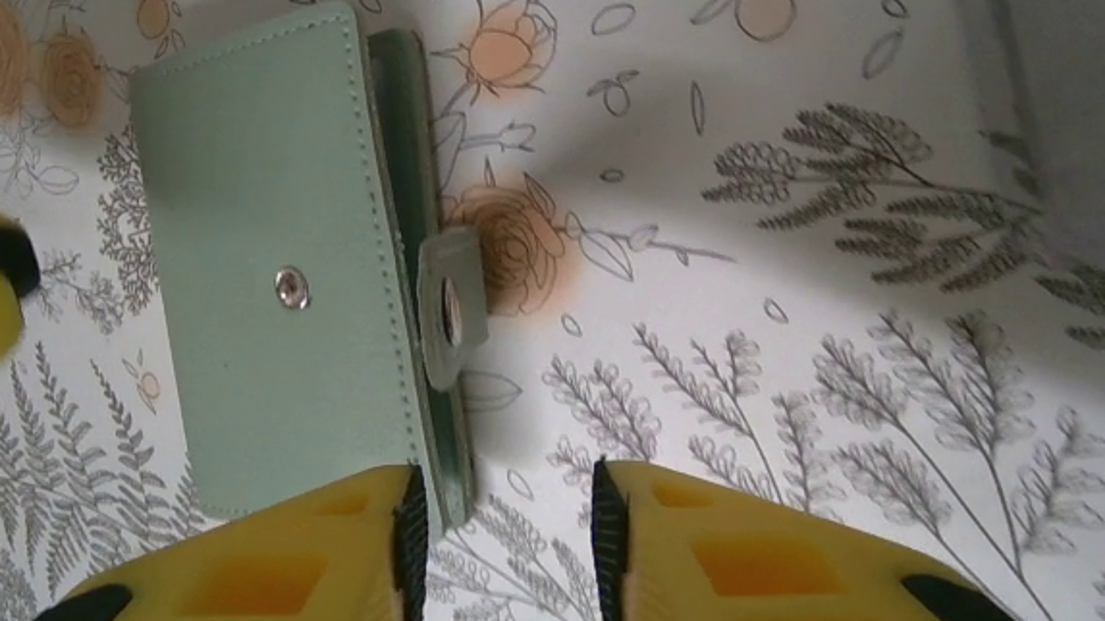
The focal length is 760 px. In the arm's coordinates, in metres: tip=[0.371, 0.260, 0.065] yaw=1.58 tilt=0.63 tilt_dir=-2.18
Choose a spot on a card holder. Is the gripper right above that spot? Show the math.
Card holder: pixel (326, 317)
Going straight down, the gripper lands at: (649, 381)
Error right in the image ≈ -0.058 m
Error up in the image ≈ 0.011 m
Image right, in the arm's axes = (cos(yaw), sin(yaw)) = (cos(1.58), sin(1.58)) = (-0.009, 1.000)
Image up, in the arm's axes = (-sin(yaw), cos(yaw)) = (-1.000, -0.009)
Move = error right × image right + error up × image up = -0.058 × (-0.009, 1.000) + 0.011 × (-1.000, -0.009) = (-0.010, -0.058) m
Goal = tip + move = (0.371, 0.260) + (-0.010, -0.058) = (0.361, 0.202) m
Length of the move = √((-0.010)² + (-0.058)²) = 0.059 m
Lined up (within 0.02 m)? 0.059 ≥ 0.02, so no
